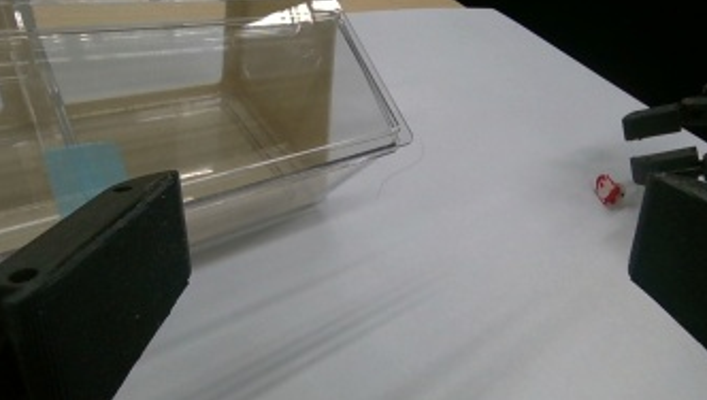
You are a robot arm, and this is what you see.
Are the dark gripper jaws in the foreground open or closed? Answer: Open, with a wide gap
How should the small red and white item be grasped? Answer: Gently, with a precise pinch
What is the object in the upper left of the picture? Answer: It is a clear plastic container.
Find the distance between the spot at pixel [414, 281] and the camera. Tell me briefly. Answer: The depth of the spot at pixel [414, 281] is 0.266 m.
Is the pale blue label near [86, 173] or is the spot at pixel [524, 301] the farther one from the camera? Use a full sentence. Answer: Of the pale blue label near [86, 173] and the spot at pixel [524, 301], the one sitting further away is the spot at pixel [524, 301].
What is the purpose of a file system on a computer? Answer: A file system organises how data is stored on and retrieved from a storage device.
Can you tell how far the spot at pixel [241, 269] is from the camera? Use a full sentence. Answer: From where the picture was taken, the spot at pixel [241, 269] is about 0.247 m away.
